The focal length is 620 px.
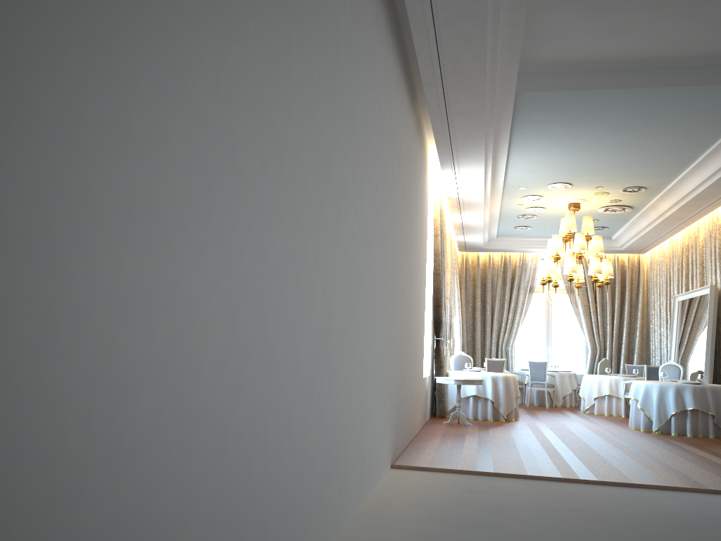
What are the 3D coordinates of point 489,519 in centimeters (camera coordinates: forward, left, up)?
(459, -95, -183)

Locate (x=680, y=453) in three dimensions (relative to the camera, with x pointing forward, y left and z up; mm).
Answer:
(8175, -4190, -2392)

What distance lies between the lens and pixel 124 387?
160cm

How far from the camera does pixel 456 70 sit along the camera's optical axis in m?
6.45

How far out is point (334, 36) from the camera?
3.73 meters

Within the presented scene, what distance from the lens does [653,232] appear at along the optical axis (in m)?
14.0

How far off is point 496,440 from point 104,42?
26.6 ft

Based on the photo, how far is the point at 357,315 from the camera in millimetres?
4562

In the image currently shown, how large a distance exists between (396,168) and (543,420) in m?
7.30

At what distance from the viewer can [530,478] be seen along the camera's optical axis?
618cm

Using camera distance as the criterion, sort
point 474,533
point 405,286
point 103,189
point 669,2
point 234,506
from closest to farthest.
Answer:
1. point 103,189
2. point 234,506
3. point 474,533
4. point 669,2
5. point 405,286

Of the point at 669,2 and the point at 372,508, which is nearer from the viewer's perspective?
the point at 372,508

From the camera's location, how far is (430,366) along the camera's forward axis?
11.3m

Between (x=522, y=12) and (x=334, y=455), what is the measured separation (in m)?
4.26

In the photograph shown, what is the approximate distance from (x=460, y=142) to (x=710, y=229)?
6665 mm

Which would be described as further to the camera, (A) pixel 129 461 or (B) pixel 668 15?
(B) pixel 668 15

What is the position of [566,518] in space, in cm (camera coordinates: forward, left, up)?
(471, -155, -187)

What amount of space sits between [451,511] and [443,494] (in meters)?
0.54

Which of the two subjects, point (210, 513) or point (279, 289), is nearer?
point (210, 513)

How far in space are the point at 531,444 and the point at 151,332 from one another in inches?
300

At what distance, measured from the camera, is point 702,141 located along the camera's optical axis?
890 cm

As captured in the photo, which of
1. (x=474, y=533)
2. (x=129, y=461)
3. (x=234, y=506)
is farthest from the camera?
(x=474, y=533)

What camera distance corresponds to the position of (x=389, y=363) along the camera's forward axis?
6.23 m
